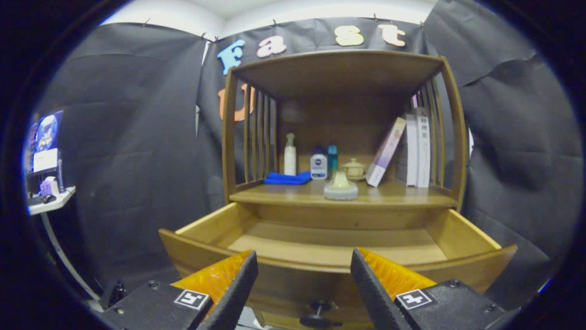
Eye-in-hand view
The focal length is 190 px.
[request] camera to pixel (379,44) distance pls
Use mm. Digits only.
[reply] 944
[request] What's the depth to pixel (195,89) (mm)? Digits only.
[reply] 1155
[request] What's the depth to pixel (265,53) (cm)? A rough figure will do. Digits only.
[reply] 117
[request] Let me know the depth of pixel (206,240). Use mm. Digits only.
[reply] 319
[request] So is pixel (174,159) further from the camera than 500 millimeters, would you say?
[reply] Yes.
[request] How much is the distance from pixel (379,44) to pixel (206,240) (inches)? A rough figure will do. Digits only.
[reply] 60
